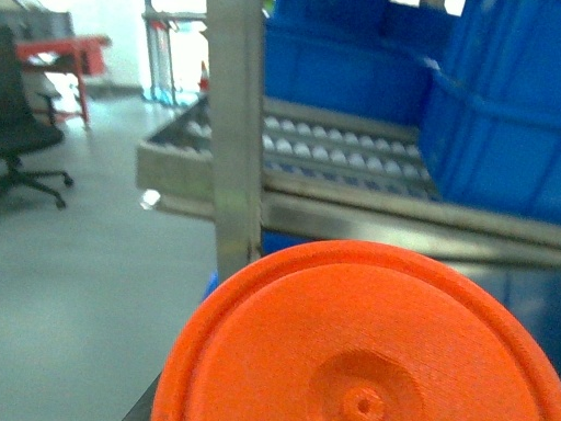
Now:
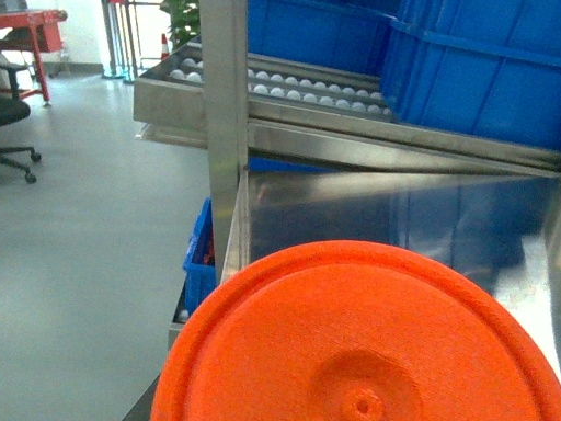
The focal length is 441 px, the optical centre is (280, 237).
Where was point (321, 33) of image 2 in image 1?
[356, 80]
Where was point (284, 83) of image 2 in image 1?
[311, 138]
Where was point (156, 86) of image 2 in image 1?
[161, 154]
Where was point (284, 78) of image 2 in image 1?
[312, 130]
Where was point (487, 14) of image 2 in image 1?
[550, 81]
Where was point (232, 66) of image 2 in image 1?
[244, 139]
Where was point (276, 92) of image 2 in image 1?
[301, 152]
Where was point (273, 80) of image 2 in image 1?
[299, 134]
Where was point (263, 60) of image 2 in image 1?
[290, 109]
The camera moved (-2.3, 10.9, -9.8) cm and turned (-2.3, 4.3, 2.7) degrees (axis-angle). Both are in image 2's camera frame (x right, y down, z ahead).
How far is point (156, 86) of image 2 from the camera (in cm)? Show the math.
Match in image 1: (161, 154)
Lens distortion: small
Corrected for the turn = (161, 154) rotated by (2.3, -4.3, -2.7) degrees = (119, 140)
Parallax in y = 140 - 86 = 54 px
Pixels from centre = 140 - 237 = -97 px
Depth = (focal length * move down - pixels from centre * move ahead) / parallax = (441 * 10.9 - (-97) * (-9.8)) / 54 = (4806.9 - 950.6) / 54 = 3856.3 / 54 = 71.4 cm
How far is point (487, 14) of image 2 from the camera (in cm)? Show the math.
Match in image 1: (550, 81)
Lens distortion: small
Corrected for the turn = (550, 81) rotated by (2.3, -4.3, -2.7) degrees = (502, 56)
Parallax in y = 56 - 14 = 42 px
Pixels from centre = 56 - 237 = -181 px
Depth = (focal length * move down - pixels from centre * move ahead) / parallax = (441 * 10.9 - (-181) * (-9.8)) / 42 = (4806.9 - 1773.8) / 42 = 3033.1 / 42 = 72.2 cm
